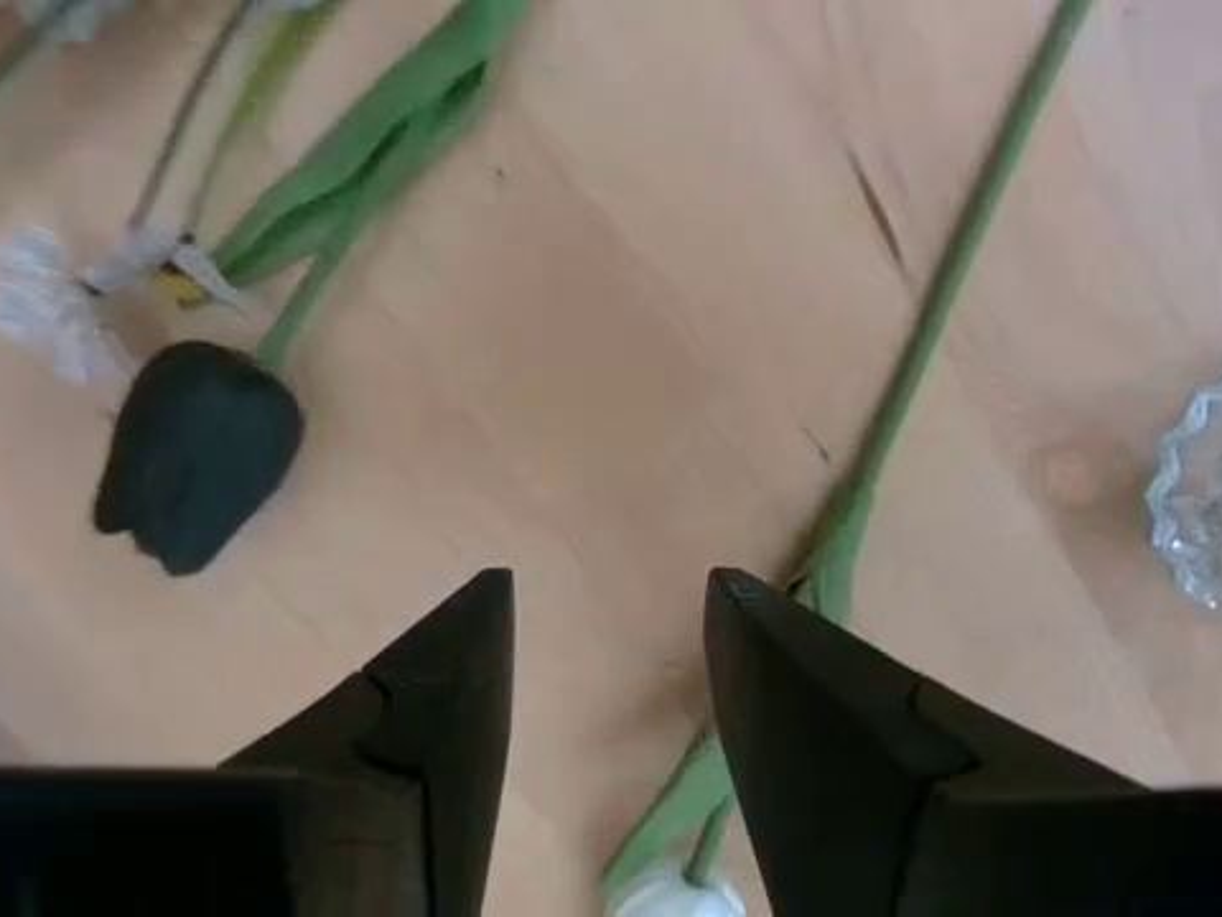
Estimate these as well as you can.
Operator: narrower than 0.7 inches, the black tulip seen at (197, 467)?
(A) Yes
(B) No
Robot: B
Operator: Could you figure out which of the black tulip seen at (197, 467) and the white bloom seen at (905, 380) is farther away?
(A) the black tulip
(B) the white bloom
Robot: B
